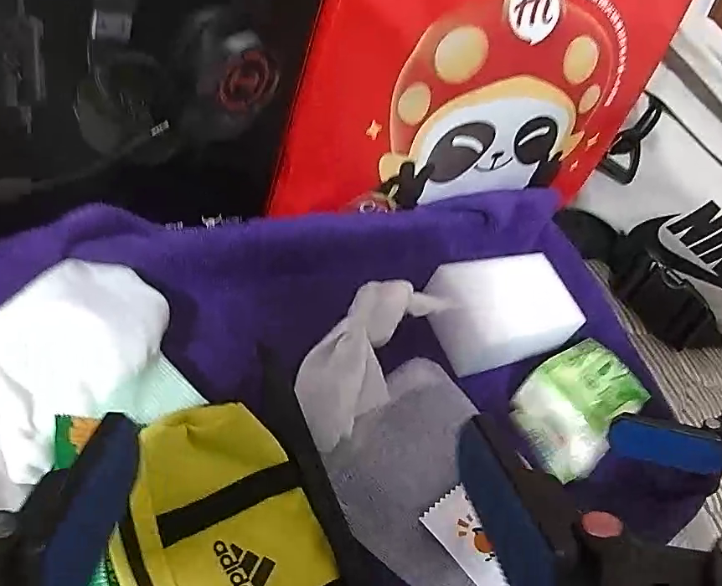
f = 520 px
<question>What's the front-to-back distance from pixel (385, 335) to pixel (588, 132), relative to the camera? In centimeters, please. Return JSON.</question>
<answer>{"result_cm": 6.7}</answer>
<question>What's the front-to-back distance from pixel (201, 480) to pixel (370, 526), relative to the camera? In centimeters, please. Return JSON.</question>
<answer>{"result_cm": 4.4}</answer>
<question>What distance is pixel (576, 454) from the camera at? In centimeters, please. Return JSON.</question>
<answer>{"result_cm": 21.7}</answer>
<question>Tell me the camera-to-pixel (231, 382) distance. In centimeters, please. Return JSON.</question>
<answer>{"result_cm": 21.2}</answer>
